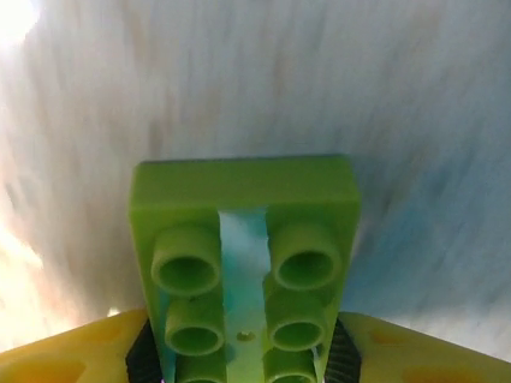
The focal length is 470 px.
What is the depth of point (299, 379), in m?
0.086
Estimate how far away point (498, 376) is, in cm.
6.4
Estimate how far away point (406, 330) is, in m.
0.078
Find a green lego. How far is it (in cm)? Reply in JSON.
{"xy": [243, 240], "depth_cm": 6.5}
